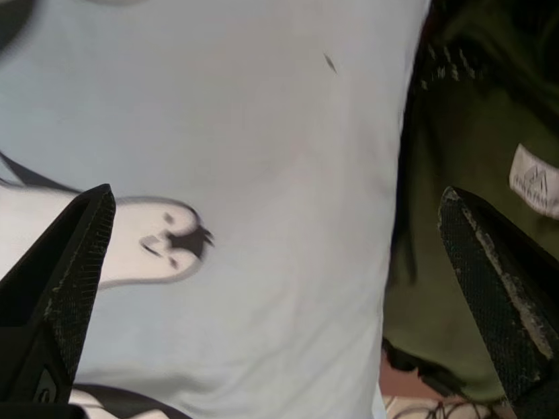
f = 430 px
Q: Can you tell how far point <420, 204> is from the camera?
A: Roughly 0.378 metres from the viewpoint.
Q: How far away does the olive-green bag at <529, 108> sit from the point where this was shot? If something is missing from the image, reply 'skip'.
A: I'd say 0.353 metres.
